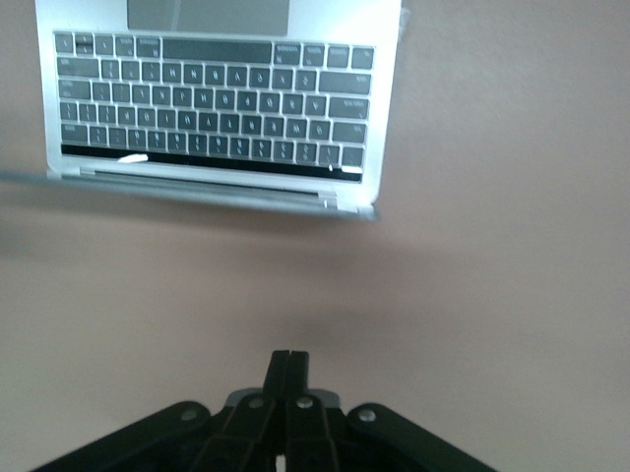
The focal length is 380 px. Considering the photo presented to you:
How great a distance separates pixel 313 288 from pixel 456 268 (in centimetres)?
12.4

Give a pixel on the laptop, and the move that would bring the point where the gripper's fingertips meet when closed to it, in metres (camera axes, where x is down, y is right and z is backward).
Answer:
[217, 119], offset (-0.158, -0.072, -0.151)

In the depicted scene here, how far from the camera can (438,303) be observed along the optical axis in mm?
328

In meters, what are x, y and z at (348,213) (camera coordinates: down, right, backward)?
(-0.020, 0.026, -0.315)

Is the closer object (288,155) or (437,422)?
(288,155)

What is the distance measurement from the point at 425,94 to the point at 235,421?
0.27 metres

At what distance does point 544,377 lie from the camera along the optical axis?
327mm

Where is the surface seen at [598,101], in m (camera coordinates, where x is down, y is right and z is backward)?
(-0.101, 0.208, -0.280)

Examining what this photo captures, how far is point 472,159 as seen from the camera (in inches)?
11.85

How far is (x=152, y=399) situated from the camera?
39.3 centimetres

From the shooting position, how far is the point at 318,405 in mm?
117

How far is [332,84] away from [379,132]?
0.05 metres

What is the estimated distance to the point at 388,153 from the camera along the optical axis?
1.014ft

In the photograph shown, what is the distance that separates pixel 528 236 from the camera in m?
0.31

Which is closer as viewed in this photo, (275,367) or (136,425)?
(136,425)

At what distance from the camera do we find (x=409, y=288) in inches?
12.96

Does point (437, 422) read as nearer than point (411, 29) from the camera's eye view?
No

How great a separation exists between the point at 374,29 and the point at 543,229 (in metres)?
0.21
